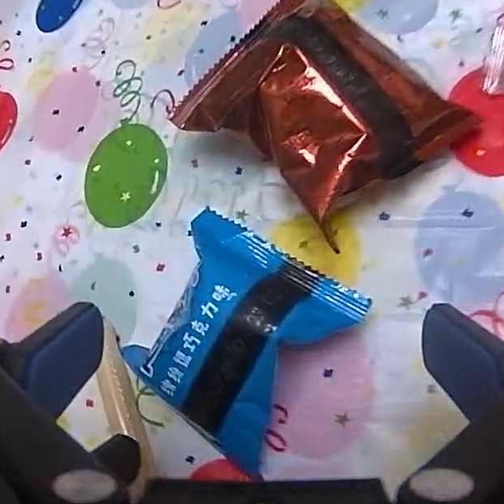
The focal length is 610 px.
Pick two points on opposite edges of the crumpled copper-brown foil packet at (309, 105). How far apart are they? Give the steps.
Real size: about 8.0 cm
Endpoints: (237, 47), (398, 177)
Size in pixels = sqrt((398 - 237)^2 + (177 - 47)^2) = 207 px
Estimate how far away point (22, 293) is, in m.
0.27
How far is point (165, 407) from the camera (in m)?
0.23
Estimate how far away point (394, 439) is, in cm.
19.7
